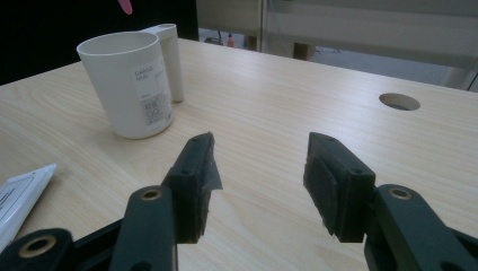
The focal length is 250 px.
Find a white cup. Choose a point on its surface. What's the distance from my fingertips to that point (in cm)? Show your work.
Where the fingertips would meet: pixel (257, 149), depth ≈ 11.2 cm
White cup: pixel (130, 59), depth ≈ 21.8 cm
Ahead = object depth - fingertip depth = 21.8 - 11.2 = 10.6 cm
Right of the fingertips ≈ -10.5 cm
Down from the fingertips ≈ -7.4 cm
Distance = sqrt(ahead^2 + right^2 + down^2) = sqrt(10.6^2 + (-10.5)^2 + (-7.4)^2) = 16.7 cm
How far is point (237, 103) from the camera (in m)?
0.333
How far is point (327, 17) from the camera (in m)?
1.426
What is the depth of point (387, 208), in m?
0.061
